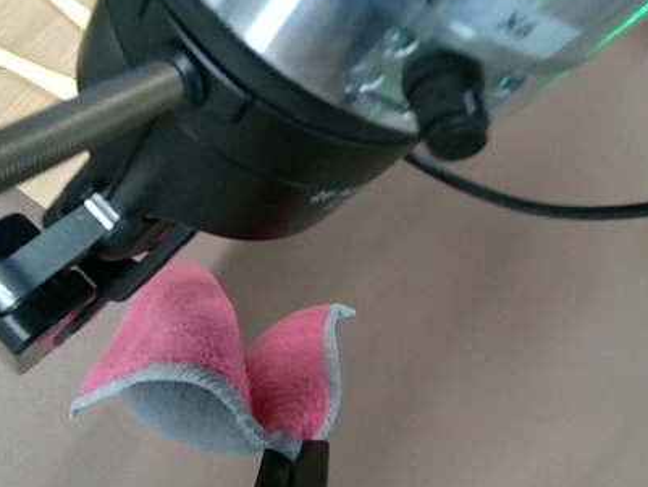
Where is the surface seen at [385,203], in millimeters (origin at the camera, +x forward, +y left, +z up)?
(583, -57, 38)

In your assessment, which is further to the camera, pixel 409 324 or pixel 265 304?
pixel 409 324

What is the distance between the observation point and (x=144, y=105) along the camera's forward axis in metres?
0.122

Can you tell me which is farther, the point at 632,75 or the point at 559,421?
the point at 632,75

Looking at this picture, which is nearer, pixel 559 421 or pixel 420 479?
pixel 420 479

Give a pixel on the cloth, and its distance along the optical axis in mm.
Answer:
[286,372], 177 mm

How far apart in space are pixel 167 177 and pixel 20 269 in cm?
4.9

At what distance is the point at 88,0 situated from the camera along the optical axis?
51.2 cm

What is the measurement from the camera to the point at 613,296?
651 mm

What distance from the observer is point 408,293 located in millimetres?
582

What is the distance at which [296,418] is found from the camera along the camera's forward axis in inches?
6.30

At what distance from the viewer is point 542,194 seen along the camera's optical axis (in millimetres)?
637

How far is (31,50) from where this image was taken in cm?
49.6

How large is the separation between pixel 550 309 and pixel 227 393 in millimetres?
537

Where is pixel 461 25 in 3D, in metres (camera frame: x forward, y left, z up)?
(0.104, -0.023, 0.036)

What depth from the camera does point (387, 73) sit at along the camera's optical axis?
0.116 m

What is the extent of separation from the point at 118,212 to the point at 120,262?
0.022 meters
